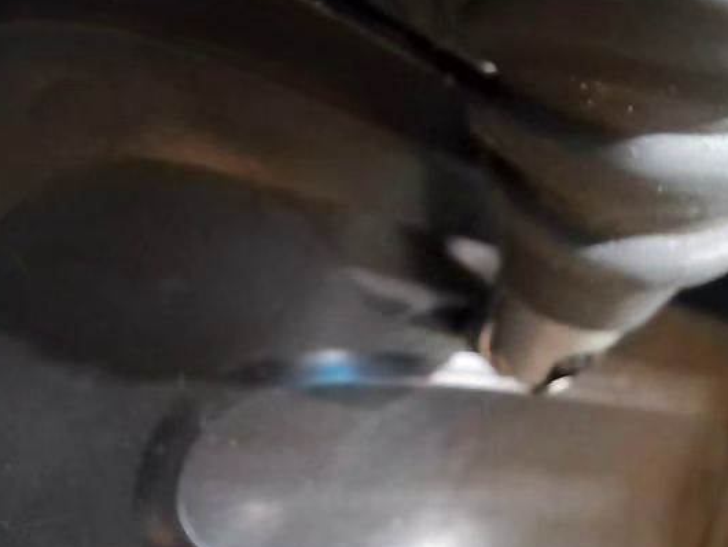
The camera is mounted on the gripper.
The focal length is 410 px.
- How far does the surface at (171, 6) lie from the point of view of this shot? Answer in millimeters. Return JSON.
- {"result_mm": 76}
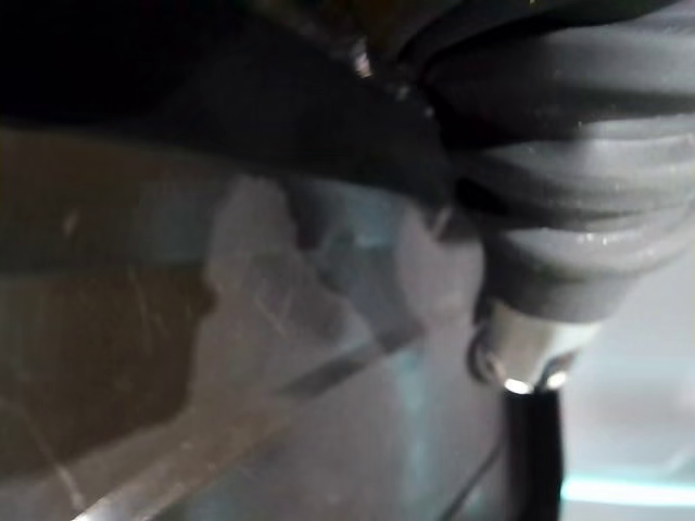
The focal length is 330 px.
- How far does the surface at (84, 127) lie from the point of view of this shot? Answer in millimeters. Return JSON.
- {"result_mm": 71}
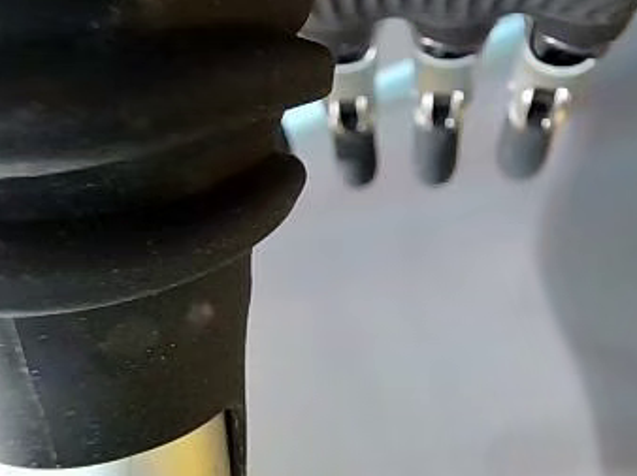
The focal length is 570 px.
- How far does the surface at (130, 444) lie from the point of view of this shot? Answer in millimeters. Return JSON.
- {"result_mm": 77}
